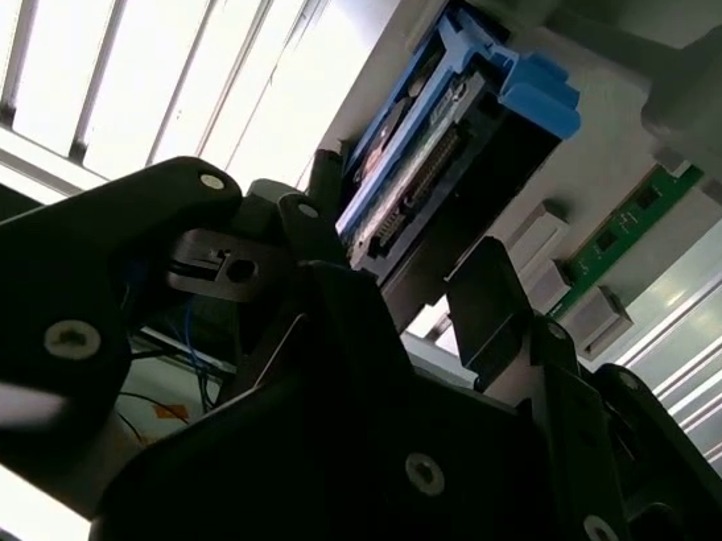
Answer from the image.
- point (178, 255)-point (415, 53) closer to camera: point (178, 255)
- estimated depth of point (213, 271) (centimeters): 10.7
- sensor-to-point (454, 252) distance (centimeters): 13.1
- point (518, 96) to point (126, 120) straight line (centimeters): 24.1
